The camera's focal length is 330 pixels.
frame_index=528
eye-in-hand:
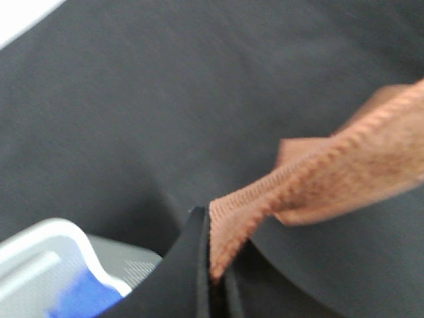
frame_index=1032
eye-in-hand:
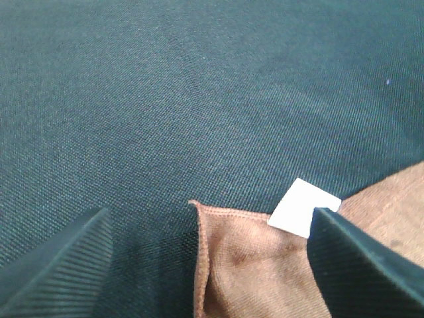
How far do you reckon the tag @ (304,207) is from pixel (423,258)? 0.067 m
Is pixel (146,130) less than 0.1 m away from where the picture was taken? no
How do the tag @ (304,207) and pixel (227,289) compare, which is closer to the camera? pixel (227,289)
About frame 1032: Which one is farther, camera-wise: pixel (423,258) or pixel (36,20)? pixel (36,20)
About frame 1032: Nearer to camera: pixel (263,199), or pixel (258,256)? pixel (258,256)
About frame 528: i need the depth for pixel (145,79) 0.530 m
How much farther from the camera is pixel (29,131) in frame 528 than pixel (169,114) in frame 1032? 0.333 m
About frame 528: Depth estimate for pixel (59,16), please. 0.616 m
